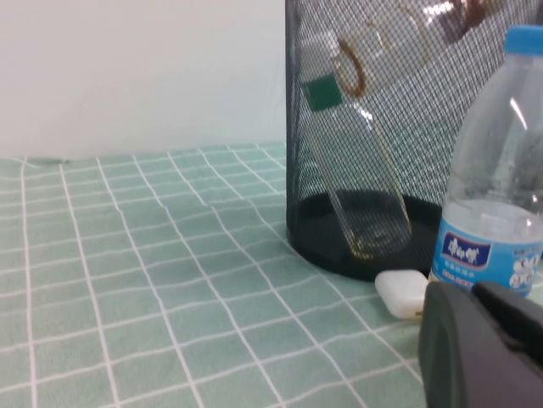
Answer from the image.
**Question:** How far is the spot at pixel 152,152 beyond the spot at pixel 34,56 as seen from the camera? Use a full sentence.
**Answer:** Subtracting the depth of the spot at pixel 34,56 from that of the spot at pixel 152,152 gives 10.3 centimetres.

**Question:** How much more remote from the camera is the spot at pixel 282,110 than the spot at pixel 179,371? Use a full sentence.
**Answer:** How much farther the spot at pixel 282,110 is than the spot at pixel 179,371 from the camera: 45.3 centimetres.

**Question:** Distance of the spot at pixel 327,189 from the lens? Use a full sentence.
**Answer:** The z-distance from the camera to the spot at pixel 327,189 is 47.5 centimetres.

